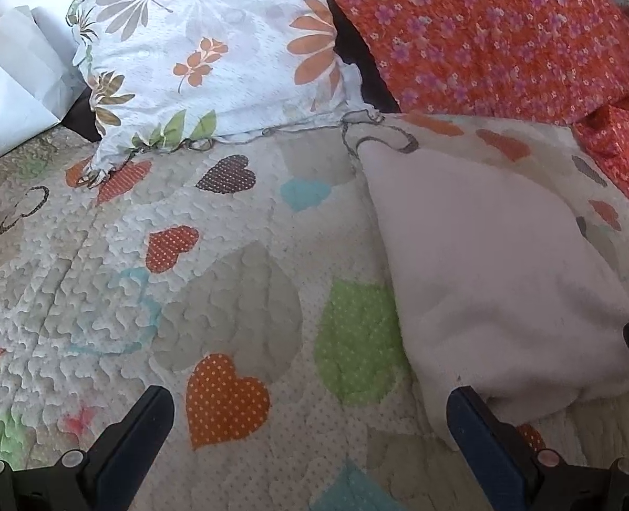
1. farther from camera: the surface at x=282, y=287 or the surface at x=128, y=207? Tell me briefly.
The surface at x=128, y=207 is more distant.
2. farther from camera: the white floral pillow @ x=220, y=47 or the surface at x=397, y=495? Tell me briefly.
The white floral pillow @ x=220, y=47 is more distant.
3. farther from camera: the surface at x=324, y=384 or the surface at x=172, y=72? Tell me briefly.
The surface at x=172, y=72 is more distant.
4. How far apart are the white floral pillow @ x=220, y=47 and the surface at x=196, y=409 in real space, point to point? Tell me briefly.
About 42.2 centimeters.
5. Now find how far the surface at x=397, y=495 is from the surface at x=324, y=384. Tell me briefly.
That's roughly 7.7 centimeters.
